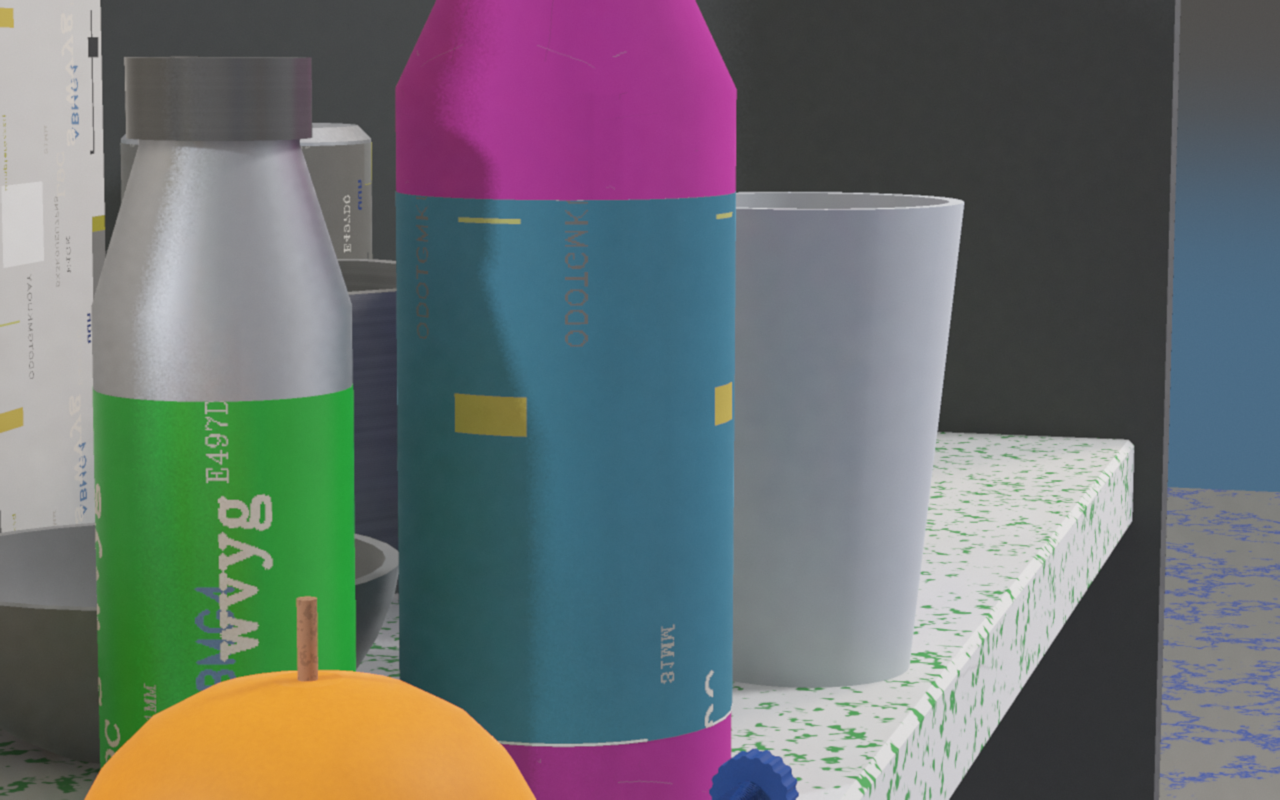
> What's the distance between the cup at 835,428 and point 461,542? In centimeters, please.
12.3
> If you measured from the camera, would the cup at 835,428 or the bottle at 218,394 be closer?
bottle
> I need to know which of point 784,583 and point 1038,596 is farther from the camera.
point 1038,596
